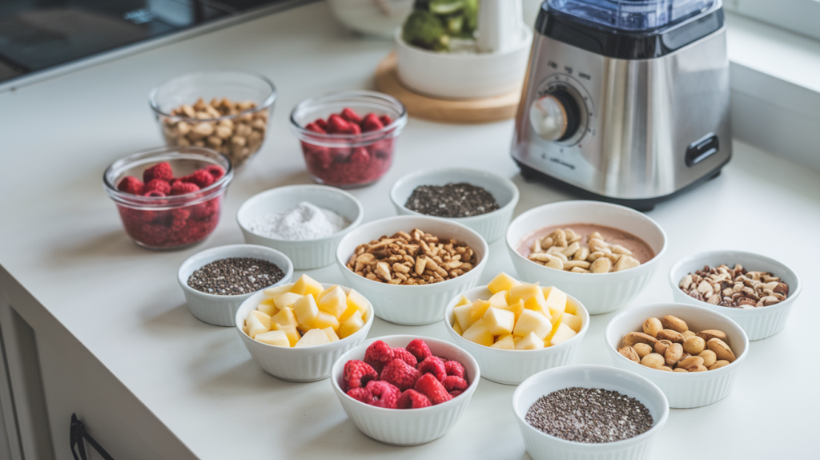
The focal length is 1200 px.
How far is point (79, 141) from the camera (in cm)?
122.8
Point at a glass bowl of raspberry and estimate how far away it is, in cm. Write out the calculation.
Location: (170, 195)
Opposite edges: (114, 203), (229, 183)
Apparent span = √((229 − 114)² + (203 − 183)²) = 117 px
True span ≈ 10.1 cm
Depth = focal length × true span ÷ apparent span = 1200 × 10.1 ÷ 117 = 103.6 cm
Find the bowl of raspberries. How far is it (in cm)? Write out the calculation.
Location: (404, 388)
Opposite edges: (334, 389), (476, 385)
Apparent span = √((476 − 334)² + (389 − 385)²) = 142 px
True span ≈ 9.9 cm
Depth = focal length × true span ÷ apparent span = 1200 × 9.9 ÷ 142 = 83.7 cm
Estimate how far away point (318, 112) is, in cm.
121.9
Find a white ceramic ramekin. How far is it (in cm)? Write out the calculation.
Location: (588, 284)
Opposite edges: (507, 235), (656, 266)
Apparent span = √((656 − 507)² + (266 − 235)²) = 152 px
True span ≈ 12.4 cm
Depth = focal length × true span ÷ apparent span = 1200 × 12.4 ÷ 152 = 97.9 cm
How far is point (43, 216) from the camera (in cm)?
110.2
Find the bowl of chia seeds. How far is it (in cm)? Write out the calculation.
Location: (589, 413)
Opposite edges: (512, 410), (669, 415)
Apparent span = √((669 − 512)² + (415 − 410)²) = 157 px
True span ≈ 10.7 cm
Depth = focal length × true span ÷ apparent span = 1200 × 10.7 ÷ 157 = 81.8 cm
